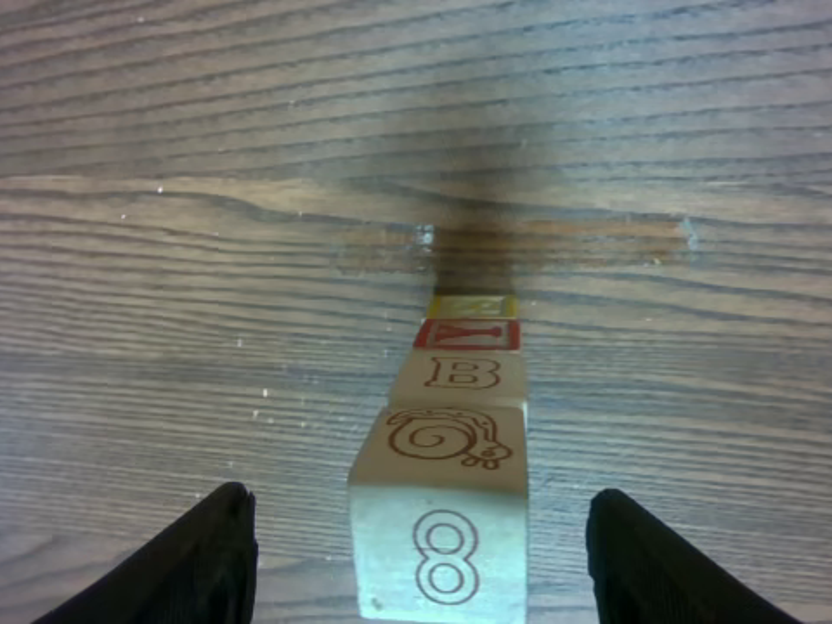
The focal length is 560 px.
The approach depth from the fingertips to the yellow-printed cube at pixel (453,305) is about 0.105 m.
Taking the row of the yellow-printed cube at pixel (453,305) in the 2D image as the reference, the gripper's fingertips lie below it.
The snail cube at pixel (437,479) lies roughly 0.008 m from the fingertips.
